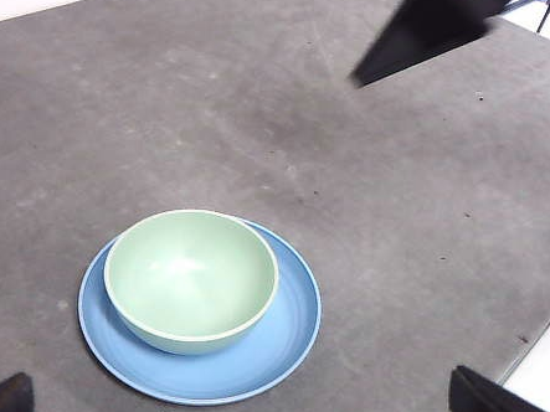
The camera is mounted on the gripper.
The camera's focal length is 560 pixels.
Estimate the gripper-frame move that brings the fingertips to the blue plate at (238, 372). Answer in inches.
0.2 to the left, 7.0 down, 11.0 forward
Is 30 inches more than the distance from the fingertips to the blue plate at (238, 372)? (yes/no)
yes
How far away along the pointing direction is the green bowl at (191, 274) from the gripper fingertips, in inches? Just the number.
14.4
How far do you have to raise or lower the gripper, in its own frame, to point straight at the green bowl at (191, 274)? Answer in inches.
5.1 down
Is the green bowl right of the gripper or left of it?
left
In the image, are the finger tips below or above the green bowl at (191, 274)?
below
